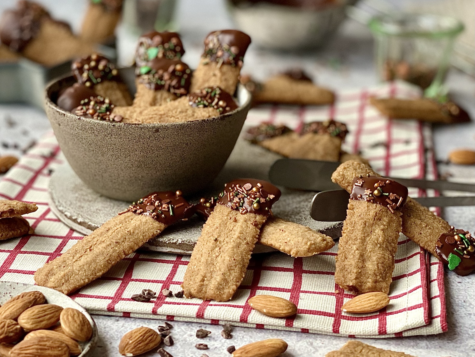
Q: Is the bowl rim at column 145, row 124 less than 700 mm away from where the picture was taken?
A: yes
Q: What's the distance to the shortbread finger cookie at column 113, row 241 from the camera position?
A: Maybe 470 mm.
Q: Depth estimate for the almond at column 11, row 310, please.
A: About 429 mm from the camera.
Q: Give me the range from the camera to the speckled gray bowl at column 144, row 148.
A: Roughly 490 mm from the viewpoint.
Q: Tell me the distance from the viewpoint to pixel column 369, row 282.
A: That's 454 mm.
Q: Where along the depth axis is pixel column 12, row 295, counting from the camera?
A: Estimated at 446 mm.
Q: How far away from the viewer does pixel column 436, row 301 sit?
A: Estimated at 449 mm.
